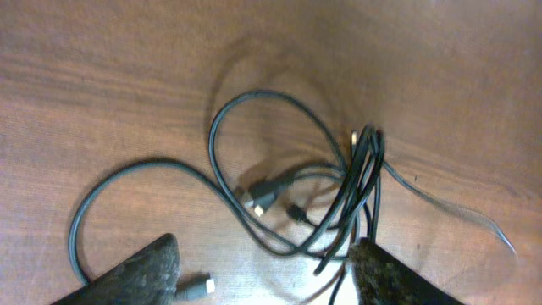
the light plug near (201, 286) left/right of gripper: left
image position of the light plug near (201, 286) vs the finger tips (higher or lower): lower
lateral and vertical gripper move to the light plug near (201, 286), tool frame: 6.6 centimeters to the left, then 15.5 centimeters down
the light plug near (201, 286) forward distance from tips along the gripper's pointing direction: 10.6 centimeters
